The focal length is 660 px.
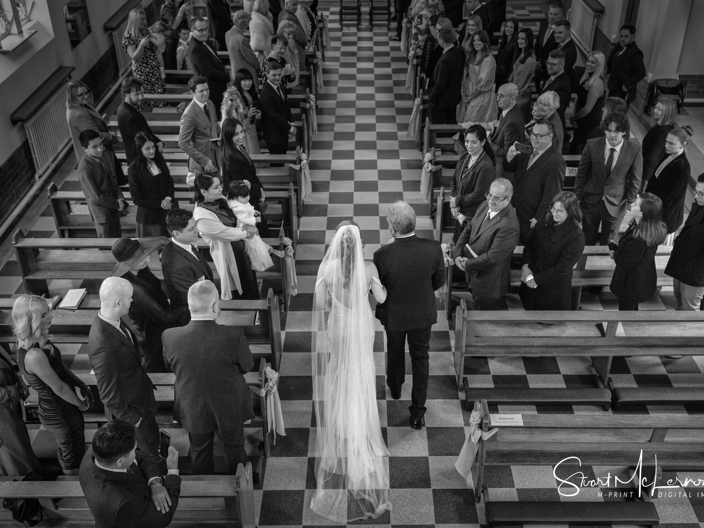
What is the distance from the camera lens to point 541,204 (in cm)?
599

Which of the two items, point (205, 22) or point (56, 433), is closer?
point (56, 433)

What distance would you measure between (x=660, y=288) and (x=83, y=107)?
6162 mm

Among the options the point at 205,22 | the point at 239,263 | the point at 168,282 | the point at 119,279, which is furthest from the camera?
the point at 205,22

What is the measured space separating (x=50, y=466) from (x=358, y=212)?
4.41 m

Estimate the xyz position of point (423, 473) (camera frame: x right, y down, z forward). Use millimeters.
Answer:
(521, 1521, 4757)

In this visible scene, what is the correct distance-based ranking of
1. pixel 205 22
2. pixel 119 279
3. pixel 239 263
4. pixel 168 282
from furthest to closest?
1. pixel 205 22
2. pixel 239 263
3. pixel 168 282
4. pixel 119 279

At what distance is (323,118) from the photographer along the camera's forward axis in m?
10.6

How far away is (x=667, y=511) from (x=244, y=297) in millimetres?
3675

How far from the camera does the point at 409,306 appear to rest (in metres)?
4.64

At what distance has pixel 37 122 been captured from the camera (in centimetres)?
869

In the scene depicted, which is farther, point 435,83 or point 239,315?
point 435,83

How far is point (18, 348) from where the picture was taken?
405cm

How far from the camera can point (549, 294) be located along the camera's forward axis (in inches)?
214

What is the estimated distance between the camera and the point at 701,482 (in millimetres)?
4557

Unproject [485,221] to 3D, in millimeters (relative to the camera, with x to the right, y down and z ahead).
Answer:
(1070, -340, 5247)

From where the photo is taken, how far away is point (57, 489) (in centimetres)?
388

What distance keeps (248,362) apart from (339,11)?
540 inches

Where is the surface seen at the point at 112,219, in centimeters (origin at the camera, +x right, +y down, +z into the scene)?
(-238, -44, 658)

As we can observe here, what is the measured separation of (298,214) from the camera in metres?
7.83

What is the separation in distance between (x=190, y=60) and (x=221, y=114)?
2.12m

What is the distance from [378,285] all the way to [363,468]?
49.2 inches
